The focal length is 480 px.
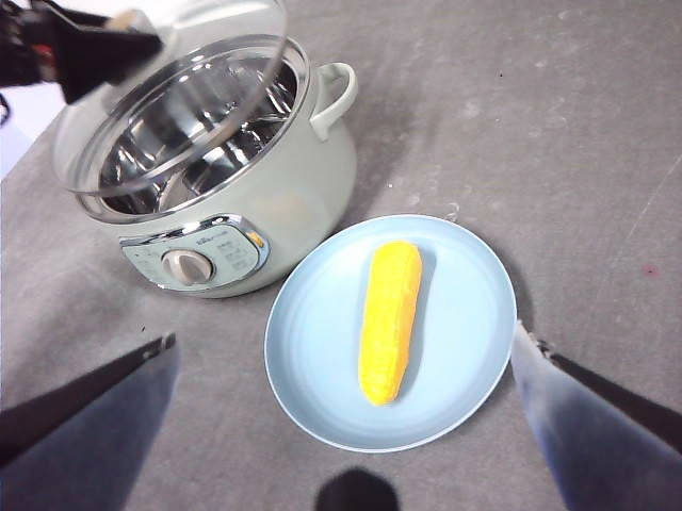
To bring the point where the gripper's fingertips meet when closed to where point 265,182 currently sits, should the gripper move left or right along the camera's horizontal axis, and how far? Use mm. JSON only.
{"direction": "left", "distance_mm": 64}

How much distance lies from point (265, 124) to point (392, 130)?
140 mm

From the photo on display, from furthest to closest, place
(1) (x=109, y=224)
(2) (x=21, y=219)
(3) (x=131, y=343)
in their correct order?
(2) (x=21, y=219), (3) (x=131, y=343), (1) (x=109, y=224)

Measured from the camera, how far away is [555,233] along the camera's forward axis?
38.6 centimetres

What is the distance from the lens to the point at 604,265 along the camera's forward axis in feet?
1.167

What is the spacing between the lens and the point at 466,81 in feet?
1.751

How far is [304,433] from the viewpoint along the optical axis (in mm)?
362

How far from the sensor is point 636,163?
1.299 ft

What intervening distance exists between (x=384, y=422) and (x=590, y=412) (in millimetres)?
258

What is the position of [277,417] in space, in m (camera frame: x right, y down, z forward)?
(-0.056, 0.129, 0.377)

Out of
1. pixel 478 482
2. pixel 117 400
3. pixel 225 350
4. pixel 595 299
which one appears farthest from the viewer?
pixel 225 350

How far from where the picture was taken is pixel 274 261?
41.4cm

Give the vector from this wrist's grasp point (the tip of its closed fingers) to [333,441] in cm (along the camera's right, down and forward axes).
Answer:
(-1.1, 10.3, 19.7)

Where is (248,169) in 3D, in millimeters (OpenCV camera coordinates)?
(-75, -62, 356)

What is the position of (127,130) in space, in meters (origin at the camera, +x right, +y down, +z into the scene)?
(-0.223, -0.124, 0.484)

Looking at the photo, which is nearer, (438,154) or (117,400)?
(117,400)

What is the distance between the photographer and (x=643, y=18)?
490mm

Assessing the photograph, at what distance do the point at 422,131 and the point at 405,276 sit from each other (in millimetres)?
209

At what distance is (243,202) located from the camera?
0.366m

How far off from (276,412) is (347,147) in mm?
242

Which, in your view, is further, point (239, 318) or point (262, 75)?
point (262, 75)

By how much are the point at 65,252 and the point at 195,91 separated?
0.926ft

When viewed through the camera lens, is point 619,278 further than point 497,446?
Yes

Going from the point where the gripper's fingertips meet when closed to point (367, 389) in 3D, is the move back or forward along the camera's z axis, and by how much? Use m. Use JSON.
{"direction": "forward", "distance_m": 0.201}

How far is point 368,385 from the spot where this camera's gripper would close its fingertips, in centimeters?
21.1

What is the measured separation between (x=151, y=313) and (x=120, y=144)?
173 mm

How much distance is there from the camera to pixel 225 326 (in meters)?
0.451
